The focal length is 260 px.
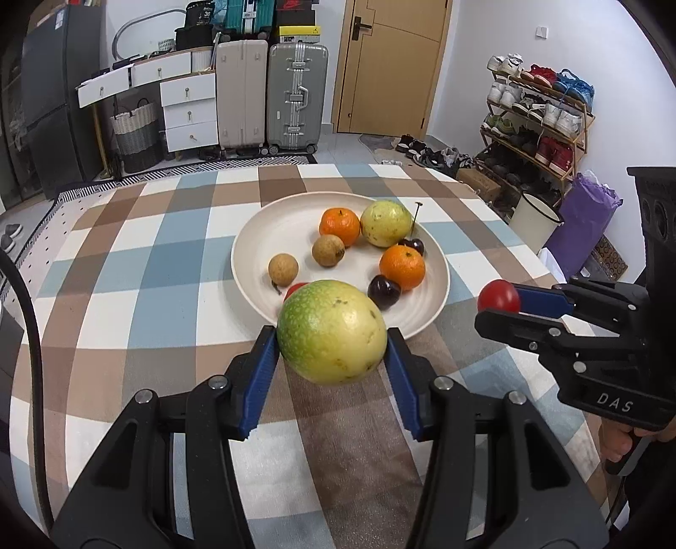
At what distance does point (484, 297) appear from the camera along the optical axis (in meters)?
0.124

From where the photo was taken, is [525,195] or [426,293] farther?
[525,195]

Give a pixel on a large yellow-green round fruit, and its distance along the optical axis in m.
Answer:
[332, 332], 0.085 m

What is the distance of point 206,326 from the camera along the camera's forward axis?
0.210 m

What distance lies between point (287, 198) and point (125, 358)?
0.257 meters

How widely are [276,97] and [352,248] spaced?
1588 millimetres

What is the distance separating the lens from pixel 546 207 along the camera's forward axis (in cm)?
104.3

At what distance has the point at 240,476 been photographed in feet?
0.413

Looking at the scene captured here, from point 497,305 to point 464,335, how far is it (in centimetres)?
13.7

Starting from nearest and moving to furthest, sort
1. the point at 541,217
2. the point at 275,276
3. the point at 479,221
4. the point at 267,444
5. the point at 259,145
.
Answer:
the point at 267,444 < the point at 275,276 < the point at 479,221 < the point at 541,217 < the point at 259,145

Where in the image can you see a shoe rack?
[537, 123]

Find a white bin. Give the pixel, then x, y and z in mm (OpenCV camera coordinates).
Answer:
(535, 222), at (1039, -217, 1007)

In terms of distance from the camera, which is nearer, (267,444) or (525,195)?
(267,444)

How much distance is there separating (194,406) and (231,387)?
0.015 m

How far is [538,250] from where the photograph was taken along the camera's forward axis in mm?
1089

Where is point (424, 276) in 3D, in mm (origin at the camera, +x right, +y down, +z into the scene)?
(92, 11, 245)

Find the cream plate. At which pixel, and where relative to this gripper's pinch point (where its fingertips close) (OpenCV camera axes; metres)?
[262, 228], offset (-0.077, -0.076, 0.156)

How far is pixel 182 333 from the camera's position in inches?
7.88

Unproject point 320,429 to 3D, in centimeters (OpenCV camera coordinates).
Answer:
(-0.8, 11.9, 16.1)

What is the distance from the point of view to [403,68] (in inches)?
73.07

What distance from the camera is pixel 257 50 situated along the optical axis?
1.165 meters
